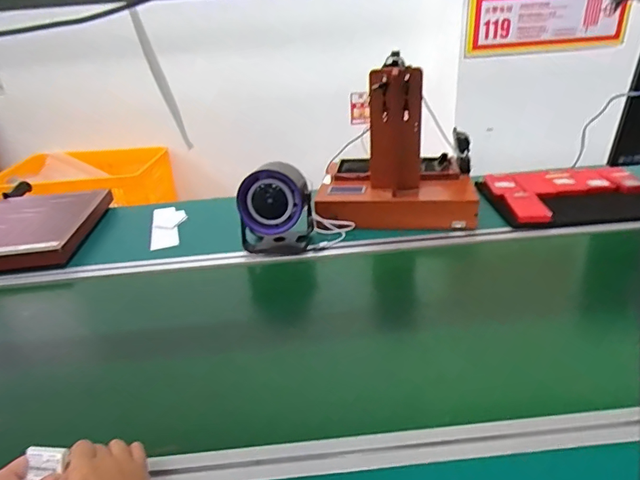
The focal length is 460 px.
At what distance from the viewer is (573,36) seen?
5.622 ft

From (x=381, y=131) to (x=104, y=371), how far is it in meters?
0.651

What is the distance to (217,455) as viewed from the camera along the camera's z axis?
19.24 inches

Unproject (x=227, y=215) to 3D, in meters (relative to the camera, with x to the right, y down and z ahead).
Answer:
(-0.217, -0.058, 1.084)

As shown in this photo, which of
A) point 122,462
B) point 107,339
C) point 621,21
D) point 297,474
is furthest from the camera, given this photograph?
point 621,21

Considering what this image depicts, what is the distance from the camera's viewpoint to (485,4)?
1635 mm

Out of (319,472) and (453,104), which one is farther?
(453,104)

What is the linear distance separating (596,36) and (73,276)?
186.0cm

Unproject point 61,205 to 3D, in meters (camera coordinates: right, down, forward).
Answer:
(-0.655, -0.088, 1.168)

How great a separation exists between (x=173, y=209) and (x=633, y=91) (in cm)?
97.1

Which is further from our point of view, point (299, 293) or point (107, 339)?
point (299, 293)

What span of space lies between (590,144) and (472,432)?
2.835 ft

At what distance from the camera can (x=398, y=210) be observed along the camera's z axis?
905 millimetres

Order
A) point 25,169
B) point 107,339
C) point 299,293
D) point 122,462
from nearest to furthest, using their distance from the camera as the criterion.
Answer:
point 122,462
point 107,339
point 299,293
point 25,169

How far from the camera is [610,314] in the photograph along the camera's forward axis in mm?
898

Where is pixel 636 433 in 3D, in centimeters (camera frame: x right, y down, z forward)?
(32.0, 19.5, 46.6)

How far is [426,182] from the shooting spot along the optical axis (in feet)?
3.110

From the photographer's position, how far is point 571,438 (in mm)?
474

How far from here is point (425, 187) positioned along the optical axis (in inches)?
37.10

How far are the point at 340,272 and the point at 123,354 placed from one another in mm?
412

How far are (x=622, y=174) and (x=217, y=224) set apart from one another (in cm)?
90.1

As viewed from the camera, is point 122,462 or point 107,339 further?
point 107,339

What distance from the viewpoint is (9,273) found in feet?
2.982
